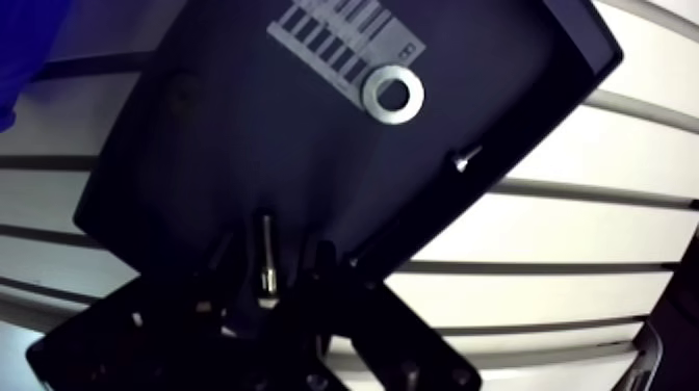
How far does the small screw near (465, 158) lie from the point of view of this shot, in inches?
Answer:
6.3
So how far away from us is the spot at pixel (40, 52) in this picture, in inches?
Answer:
5.2
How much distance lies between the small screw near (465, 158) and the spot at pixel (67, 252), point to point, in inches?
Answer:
9.0
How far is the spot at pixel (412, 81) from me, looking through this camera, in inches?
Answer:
5.7
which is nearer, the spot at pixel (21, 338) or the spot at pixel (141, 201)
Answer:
spot at pixel (141, 201)
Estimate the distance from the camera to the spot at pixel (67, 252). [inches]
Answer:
7.9
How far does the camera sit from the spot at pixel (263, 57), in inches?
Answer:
5.7
